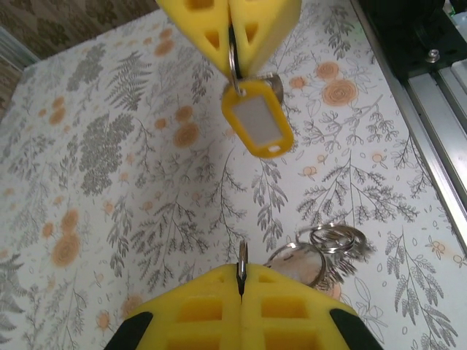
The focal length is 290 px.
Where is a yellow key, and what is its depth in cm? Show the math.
Position in the image: (253, 113)
Opposite edges: (235, 130), (280, 107)
Size in pixels = √((280 - 235)² + (130 - 107)²) = 51 px
Actual size ≈ 2.1 cm
Distance = focal length × actual size / size in pixels = 290 × 2.1 / 51 = 11.9 cm
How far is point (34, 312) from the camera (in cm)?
34.6
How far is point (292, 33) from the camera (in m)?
0.406
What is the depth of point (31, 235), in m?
0.409
